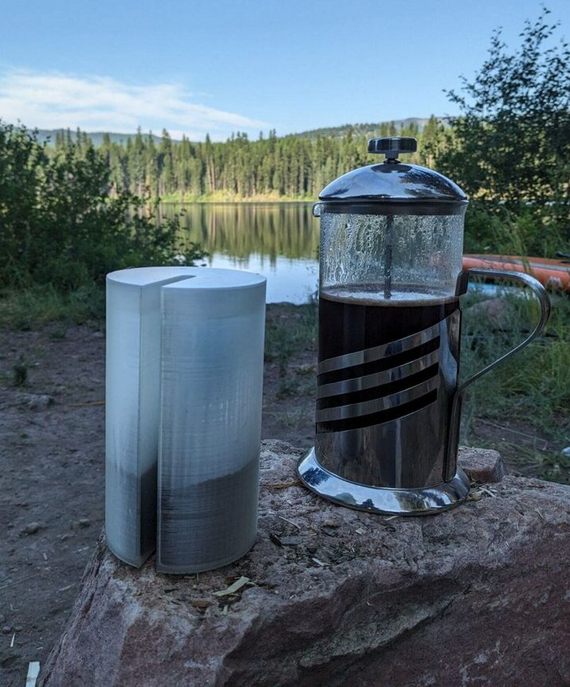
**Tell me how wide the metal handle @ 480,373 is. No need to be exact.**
Close to 5cm.

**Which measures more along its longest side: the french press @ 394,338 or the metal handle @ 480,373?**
The french press is bigger in reality.

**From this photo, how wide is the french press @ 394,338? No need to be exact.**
Probably around 12cm.

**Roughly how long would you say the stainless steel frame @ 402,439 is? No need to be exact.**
Approximately 17cm.

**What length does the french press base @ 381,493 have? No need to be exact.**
That's around 10cm.

